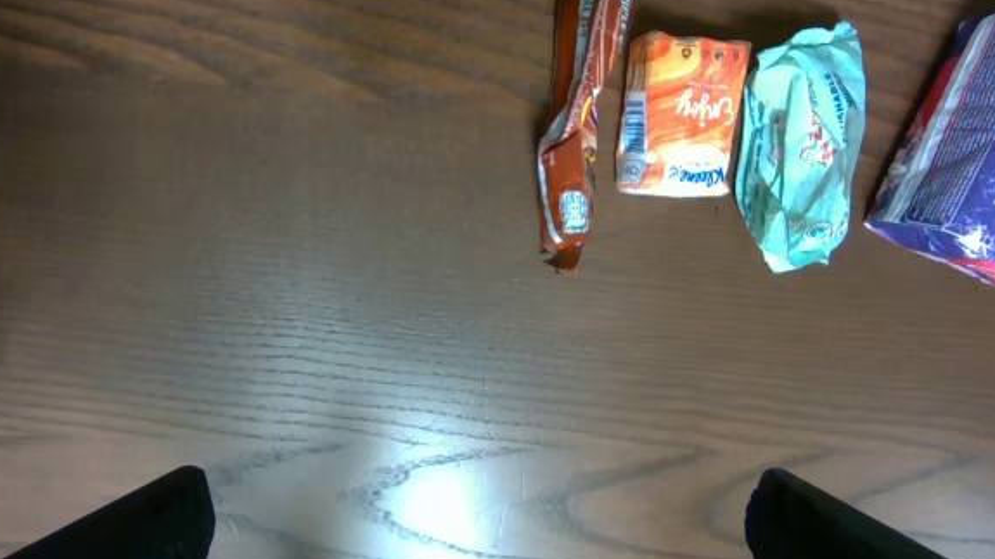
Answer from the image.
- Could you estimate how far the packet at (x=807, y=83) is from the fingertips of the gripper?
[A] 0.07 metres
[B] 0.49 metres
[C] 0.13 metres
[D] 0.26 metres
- D
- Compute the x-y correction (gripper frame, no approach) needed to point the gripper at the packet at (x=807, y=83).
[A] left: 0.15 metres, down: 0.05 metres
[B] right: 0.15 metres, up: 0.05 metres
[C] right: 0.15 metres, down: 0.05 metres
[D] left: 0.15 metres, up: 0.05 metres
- B
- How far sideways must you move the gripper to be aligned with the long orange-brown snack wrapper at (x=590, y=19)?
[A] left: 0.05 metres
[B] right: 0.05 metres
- B
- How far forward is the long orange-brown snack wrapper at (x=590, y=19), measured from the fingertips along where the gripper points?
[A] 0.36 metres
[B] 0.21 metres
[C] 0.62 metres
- B
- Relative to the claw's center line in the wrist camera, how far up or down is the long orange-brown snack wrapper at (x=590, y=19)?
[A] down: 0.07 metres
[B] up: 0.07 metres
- B
